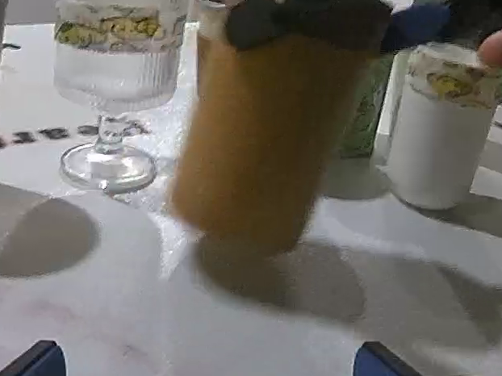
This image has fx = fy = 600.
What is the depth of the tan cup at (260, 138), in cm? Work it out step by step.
True size ≈ 5.9 cm
Edge pixels: (192, 122), (332, 155)
Apparent size = √((332 - 192)² + (155 - 122)²) = 144 px
Depth = focal length × true size / apparent size = 600 × 5.9 / 144 = 24.6 cm
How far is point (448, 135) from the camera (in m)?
0.349
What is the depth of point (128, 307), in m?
0.253
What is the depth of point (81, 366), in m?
0.217
